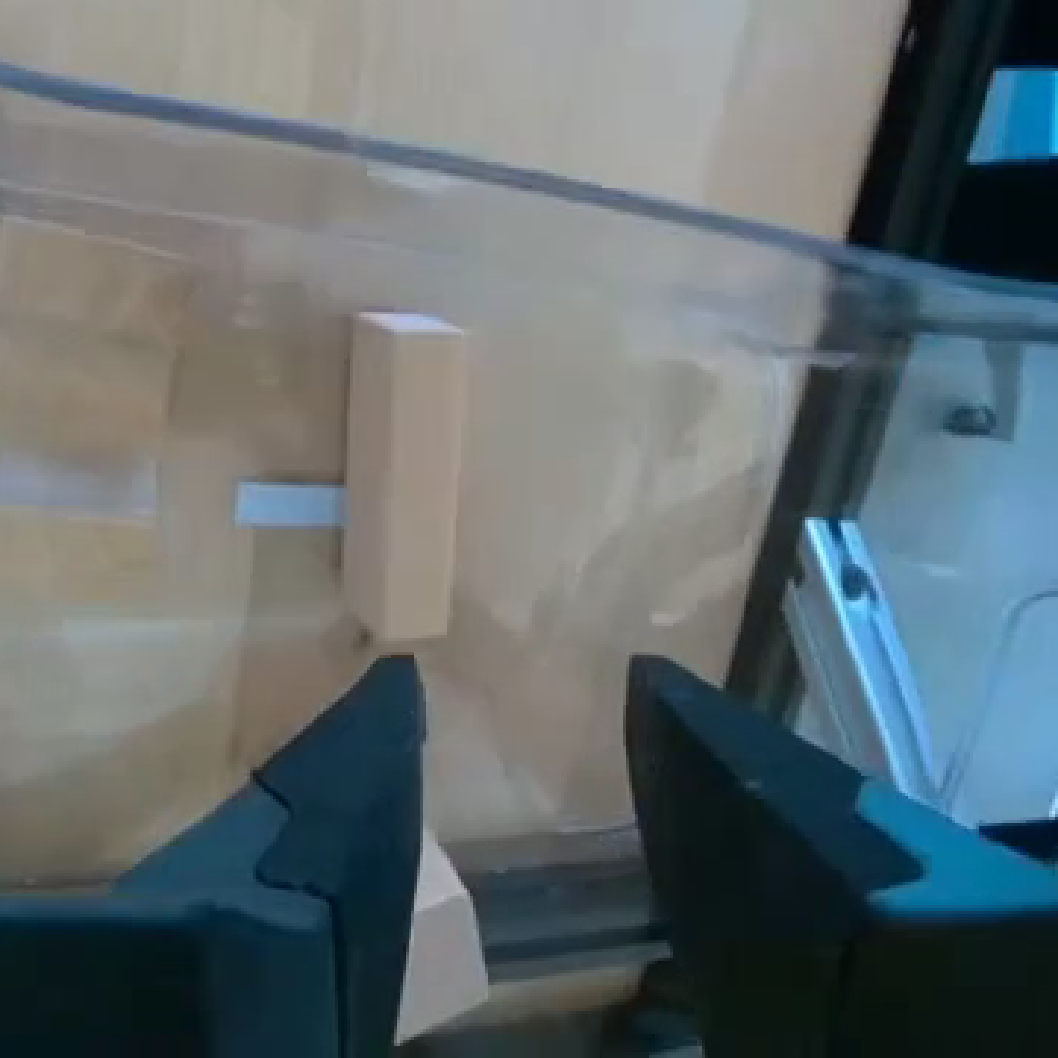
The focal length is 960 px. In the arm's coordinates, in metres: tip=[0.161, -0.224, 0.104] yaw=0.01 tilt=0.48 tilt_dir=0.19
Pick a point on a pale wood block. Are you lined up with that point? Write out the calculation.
Pale wood block: at (404, 348)
Going straight down, the gripper lands at: (238, 509)
Gap right in the picture ≈ 0.030 m
Gap up in the picture ≈ 0.035 m
Picture right, in the arm's axes = (cos(yaw), sin(yaw)) = (cos(0.01), sin(0.01)) = (1.000, 0.010)
Picture up, in the arm's axes = (-sin(yaw), cos(yaw)) = (-0.010, 1.000)
Move = gap right · picture right + gap up · picture up = 0.030 · (1.000, 0.010) + 0.035 · (-0.010, 1.000) = (0.030, 0.035) m
Goal = tip + move = (0.161, -0.224) + (0.030, 0.035) = (0.191, -0.189) m
Distance to move = √(0.030² + 0.035²) = 0.046 m
Lined up (within 0.02 m)? 0.046 ≥ 0.02, so no
